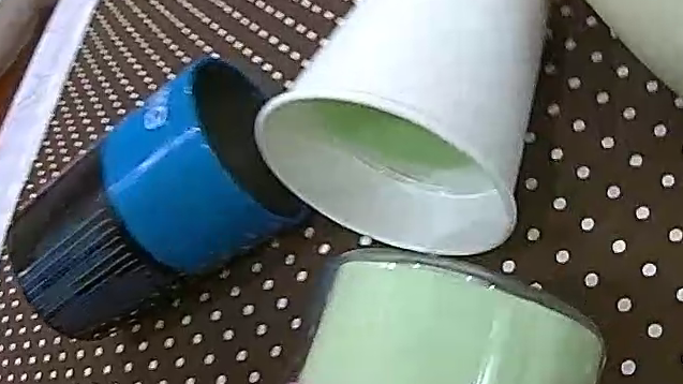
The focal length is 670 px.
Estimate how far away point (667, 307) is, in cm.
16.0
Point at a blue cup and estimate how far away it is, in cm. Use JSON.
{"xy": [176, 192], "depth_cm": 19.1}
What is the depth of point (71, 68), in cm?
41.3
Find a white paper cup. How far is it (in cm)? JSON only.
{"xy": [456, 43], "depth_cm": 15.9}
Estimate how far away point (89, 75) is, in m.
0.39
